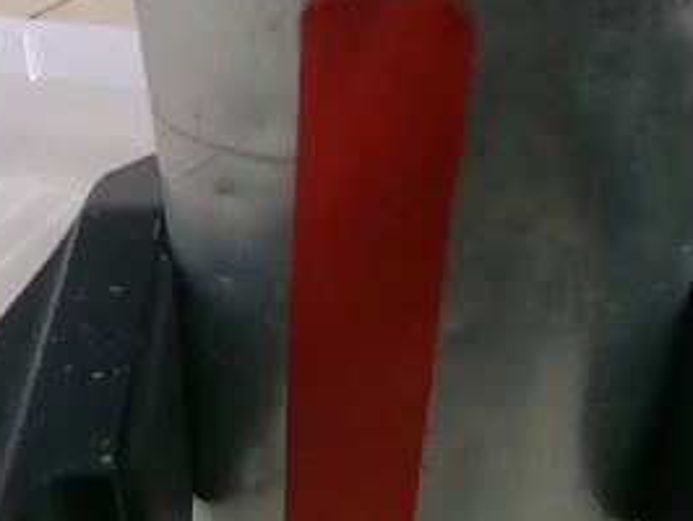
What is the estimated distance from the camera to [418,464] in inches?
2.84

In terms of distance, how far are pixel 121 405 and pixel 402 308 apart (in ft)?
0.06

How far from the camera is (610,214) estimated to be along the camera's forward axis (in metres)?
0.06

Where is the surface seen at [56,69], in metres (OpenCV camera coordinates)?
(-0.081, -0.053, 0.279)

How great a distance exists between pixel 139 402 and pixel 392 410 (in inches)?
0.65

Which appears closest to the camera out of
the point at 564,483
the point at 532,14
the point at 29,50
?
the point at 532,14

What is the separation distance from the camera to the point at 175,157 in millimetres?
69

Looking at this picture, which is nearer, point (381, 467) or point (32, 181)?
point (381, 467)

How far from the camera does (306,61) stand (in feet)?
0.19

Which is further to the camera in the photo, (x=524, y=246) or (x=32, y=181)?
(x=32, y=181)

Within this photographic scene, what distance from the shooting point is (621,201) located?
6.3cm

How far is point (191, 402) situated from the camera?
0.263ft

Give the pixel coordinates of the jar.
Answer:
[428, 87]

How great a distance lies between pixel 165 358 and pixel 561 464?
0.094 feet

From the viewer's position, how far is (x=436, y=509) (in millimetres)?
75

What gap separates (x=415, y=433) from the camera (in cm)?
7.0

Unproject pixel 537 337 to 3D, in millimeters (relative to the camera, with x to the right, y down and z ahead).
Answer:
(12, 5, 67)

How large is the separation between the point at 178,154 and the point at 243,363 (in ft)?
0.05
